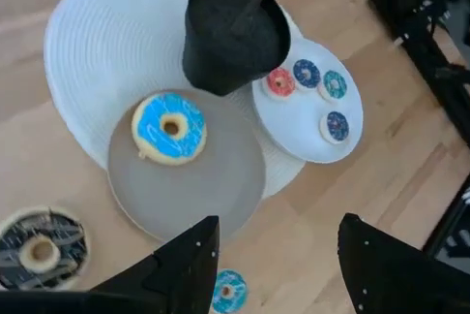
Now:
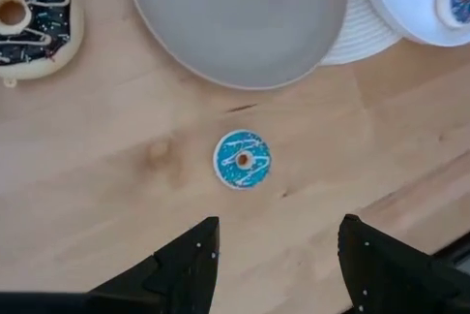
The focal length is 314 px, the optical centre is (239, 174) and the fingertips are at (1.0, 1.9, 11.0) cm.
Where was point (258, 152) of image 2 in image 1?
[236, 283]
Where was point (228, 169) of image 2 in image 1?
[219, 303]
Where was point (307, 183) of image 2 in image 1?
[275, 289]
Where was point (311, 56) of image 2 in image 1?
[254, 197]
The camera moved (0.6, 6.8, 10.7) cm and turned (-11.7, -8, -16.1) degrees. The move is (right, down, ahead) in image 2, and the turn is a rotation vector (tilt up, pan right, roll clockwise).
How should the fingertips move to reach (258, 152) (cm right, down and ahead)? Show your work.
Same point in image 1: (236, 283)
Lens distortion: small
With the camera's turn undone = (236, 283) rotated by (11.7, 8, 16.1) degrees = (259, 217)
Disparity in y = 217 − 152 = 65 px
Pixels from centre = 217 − 174 = 43 px
Depth = (focal length × move down − pixels from centre × move ahead) / disparity = (314 × 6.8 − 43 × 10.7) / 65 = (2135.2 − 460.1) / 65 = 1675.1 / 65 = 25.8 cm
Right of the camera = (x − centre x) × depth / focal length = (258 − 239) × 25.8 / 314 = 1.6 cm
Down from the camera = (y − centre y) × depth / focal length = (152 − 174) × 25.8 / 314 = -1.8 cm
From the fingertips = (right, down, depth) − fingertips = (1.6, -1.8, 25.8) − (1.0, 1.9, 11.0) = (0.6, -3.7, 14.8) cm
Between the fingers? no
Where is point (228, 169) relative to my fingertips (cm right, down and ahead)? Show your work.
Same point in image 1: (219, 303)
Lens distortion: small
With the camera's turn undone = (219, 303) rotated by (11.7, 8, 16.1) degrees = (238, 229)
Disparity in y = 229 − 169 = 60 px
Pixels from centre = 229 − 174 = 55 px
Depth = (focal length × move down − pixels from centre × move ahead) / disparity = (314 × 6.8 − 55 × 10.7) / 60 = (2135.2 − 588.5) / 60 = 1546.7 / 60 = 25.8 cm
Right of the camera = (x − centre x) × depth / focal length = (228 − 239) × 25.8 / 314 = -0.9 cm
Down from the camera = (y − centre y) × depth / focal length = (169 − 174) × 25.8 / 314 = -0.4 cm
From the fingertips = (right, down, depth) − fingertips = (-0.9, -0.4, 25.8) − (1.0, 1.9, 11.0) = (-1.9, -2.3, 14.8) cm
Between the fingers? no
